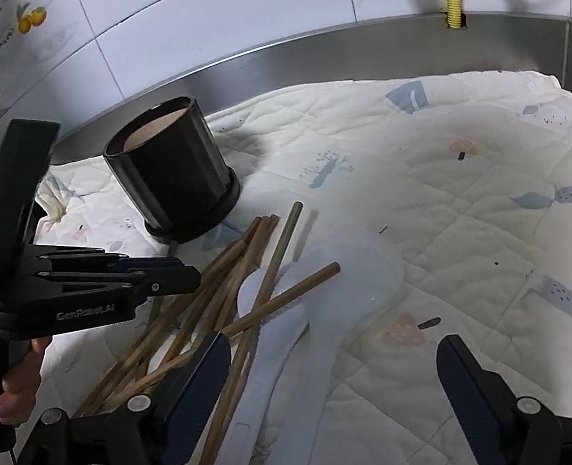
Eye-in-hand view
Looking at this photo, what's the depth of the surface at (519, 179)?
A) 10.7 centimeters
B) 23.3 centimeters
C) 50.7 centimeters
B

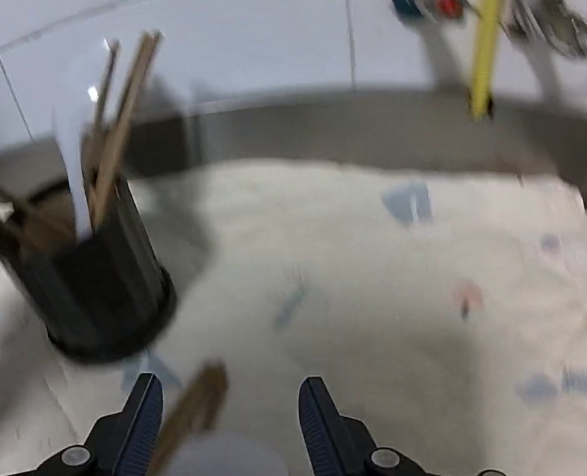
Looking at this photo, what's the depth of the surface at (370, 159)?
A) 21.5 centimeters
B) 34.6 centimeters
B

